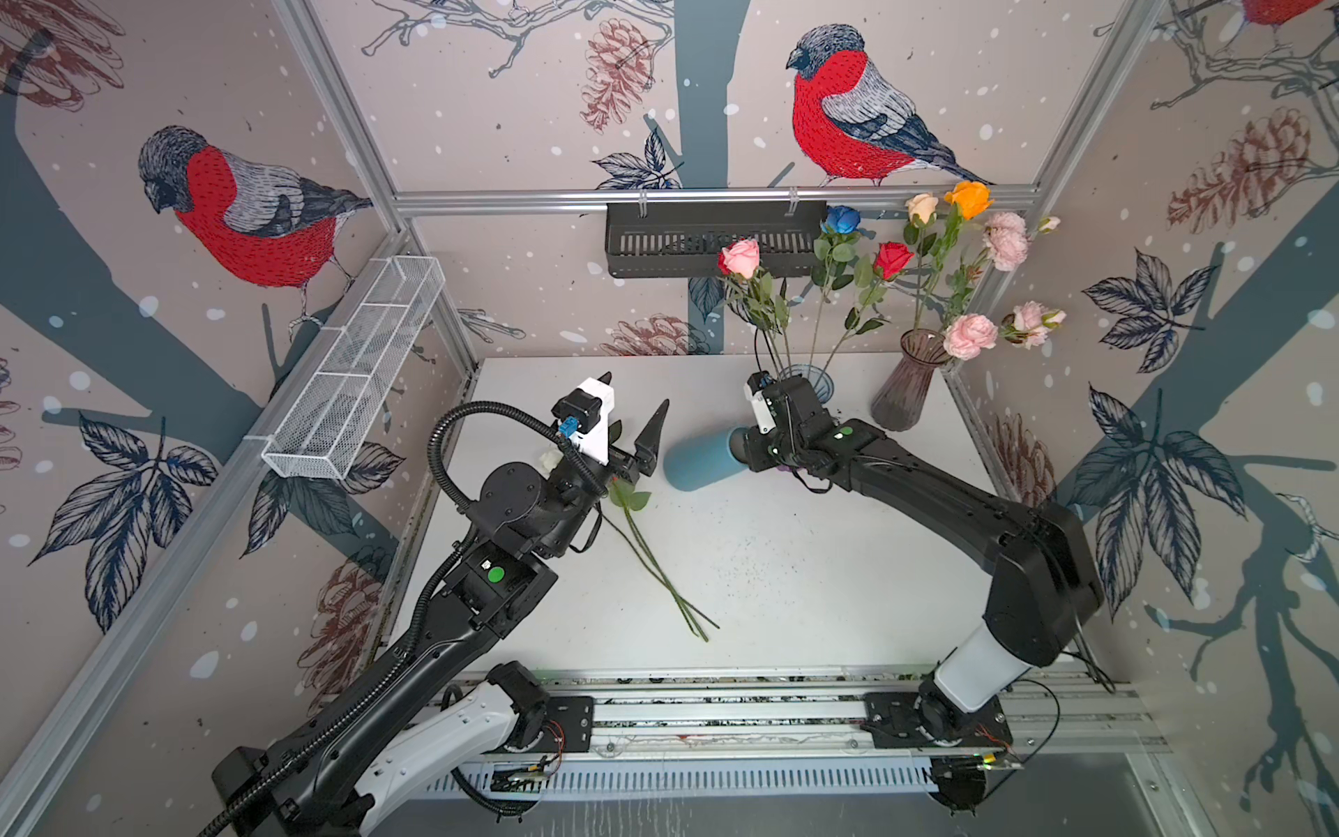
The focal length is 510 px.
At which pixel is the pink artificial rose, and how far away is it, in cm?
(753, 296), 84.5 cm
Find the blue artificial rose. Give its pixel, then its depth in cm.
(833, 272), 87.1 cm
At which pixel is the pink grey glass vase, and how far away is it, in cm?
(899, 402), 107.1 cm
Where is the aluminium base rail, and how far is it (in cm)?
(759, 716), 76.0 cm
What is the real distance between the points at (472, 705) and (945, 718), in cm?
58.9
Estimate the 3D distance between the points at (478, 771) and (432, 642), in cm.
40.7
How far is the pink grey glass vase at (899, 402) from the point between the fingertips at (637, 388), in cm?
69.2
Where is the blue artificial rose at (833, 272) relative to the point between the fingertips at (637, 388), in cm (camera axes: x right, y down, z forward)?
31.0, -20.8, 26.9
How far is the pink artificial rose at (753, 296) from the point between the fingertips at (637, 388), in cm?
33.7
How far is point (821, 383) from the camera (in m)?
0.92
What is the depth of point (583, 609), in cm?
87.4
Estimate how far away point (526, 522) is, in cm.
45.0
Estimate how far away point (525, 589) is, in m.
0.49
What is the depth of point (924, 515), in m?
0.64
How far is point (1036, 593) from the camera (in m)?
0.44
